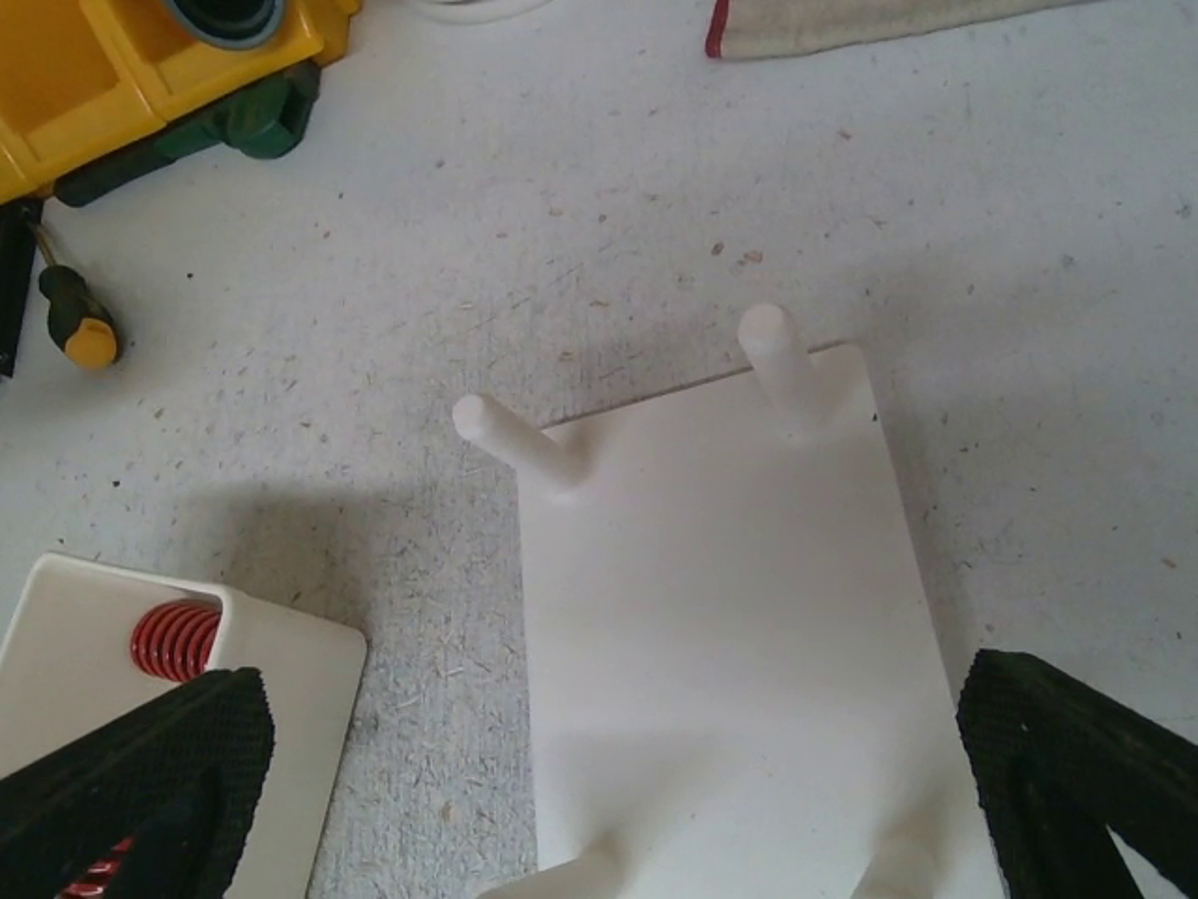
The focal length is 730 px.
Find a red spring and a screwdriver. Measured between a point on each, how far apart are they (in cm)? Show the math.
Red spring: pixel (176, 632), depth ≈ 27.4 cm
Screwdriver: pixel (81, 326), depth ≈ 38.8 cm
Difference across the image ≈ 17.9 cm
Depth difference = 38.8 − 27.4 = 11.4 cm
Straight-line distance = √(difference across the image² + depth difference²) = √(17.9² + 11.4²) = 21.2 cm
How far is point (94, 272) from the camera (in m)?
0.450
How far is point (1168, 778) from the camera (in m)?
0.061
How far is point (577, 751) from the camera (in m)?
0.214
